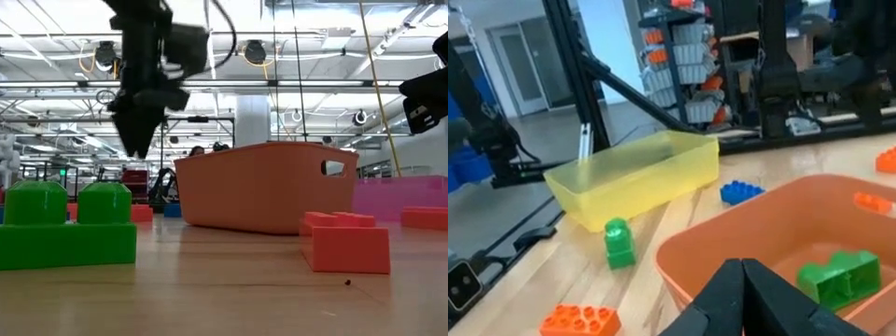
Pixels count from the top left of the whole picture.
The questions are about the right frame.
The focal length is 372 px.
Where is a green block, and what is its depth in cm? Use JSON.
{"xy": [838, 280], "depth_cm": 29.6}
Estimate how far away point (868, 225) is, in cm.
33.7
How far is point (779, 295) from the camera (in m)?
0.079
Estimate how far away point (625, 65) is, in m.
4.251
